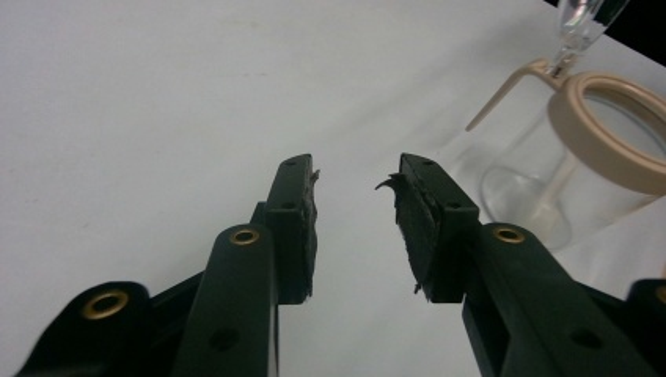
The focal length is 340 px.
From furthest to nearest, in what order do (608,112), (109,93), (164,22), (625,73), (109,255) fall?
1. (625,73)
2. (164,22)
3. (109,93)
4. (608,112)
5. (109,255)

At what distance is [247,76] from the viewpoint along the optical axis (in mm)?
275

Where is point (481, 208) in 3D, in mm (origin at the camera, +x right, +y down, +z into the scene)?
(110, 14, 252)

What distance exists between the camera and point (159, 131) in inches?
8.87

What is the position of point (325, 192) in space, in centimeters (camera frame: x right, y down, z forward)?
(-0.5, 0.2, 22.7)

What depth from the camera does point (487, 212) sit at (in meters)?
0.25

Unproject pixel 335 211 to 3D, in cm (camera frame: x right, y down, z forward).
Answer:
(0.1, 1.4, 22.1)

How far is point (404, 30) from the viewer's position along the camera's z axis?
373 mm

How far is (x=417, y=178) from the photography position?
0.10 meters

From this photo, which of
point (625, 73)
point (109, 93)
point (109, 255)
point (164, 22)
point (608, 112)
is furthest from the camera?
point (625, 73)

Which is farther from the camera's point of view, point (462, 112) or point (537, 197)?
point (462, 112)

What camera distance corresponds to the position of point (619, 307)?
61 mm

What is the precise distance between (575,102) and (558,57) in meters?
0.04

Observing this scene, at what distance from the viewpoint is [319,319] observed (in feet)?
0.59

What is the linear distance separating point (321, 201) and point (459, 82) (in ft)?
0.69

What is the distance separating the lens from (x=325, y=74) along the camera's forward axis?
297 mm

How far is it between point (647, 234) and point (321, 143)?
27.5 cm

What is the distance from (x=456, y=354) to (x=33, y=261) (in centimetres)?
22.2

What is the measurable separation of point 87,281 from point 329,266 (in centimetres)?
12.3

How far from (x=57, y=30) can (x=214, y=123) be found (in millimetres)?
147

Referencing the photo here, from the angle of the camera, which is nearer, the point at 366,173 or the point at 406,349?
the point at 406,349

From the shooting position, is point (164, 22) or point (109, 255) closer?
point (109, 255)

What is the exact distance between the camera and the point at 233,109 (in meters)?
0.25
